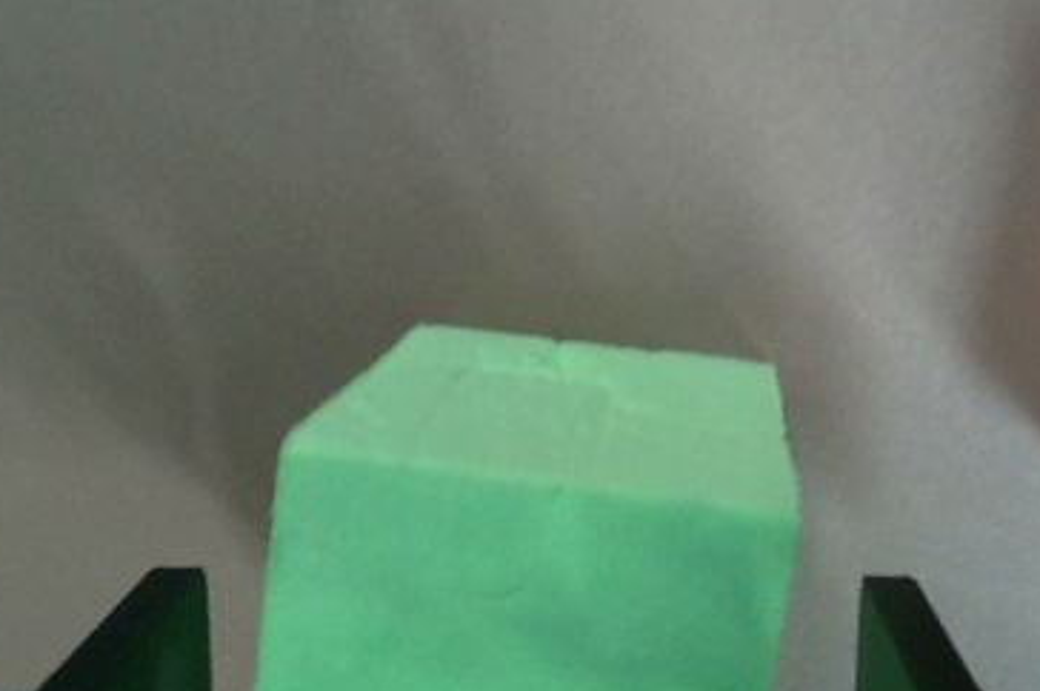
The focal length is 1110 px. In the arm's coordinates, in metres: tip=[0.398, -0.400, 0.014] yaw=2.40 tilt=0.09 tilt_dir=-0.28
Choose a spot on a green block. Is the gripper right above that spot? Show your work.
Green block: at (530, 566)
Where the gripper would land: (536, 633)
Gap right in the image ≈ 0.006 m
Gap up in the image ≈ 0.029 m
Image right, in the arm's axes = (cos(yaw), sin(yaw)) = (cos(2.40), sin(2.40)) = (-0.737, 0.675)
Image up, in the arm's axes = (-sin(yaw), cos(yaw)) = (-0.675, -0.737)
Move = gap right × image right + gap up × image up = 0.006 × (-0.737, 0.675) + 0.029 × (-0.675, -0.737) = (-0.024, -0.017) m
Target = tip + move = (0.398, -0.400) + (-0.024, -0.017) = (0.374, -0.417) m
Distance to move = √((-0.024)² + (-0.017)²) = 0.029 m
Lined up (within 0.02 m)? 0.029 ≥ 0.02, so no
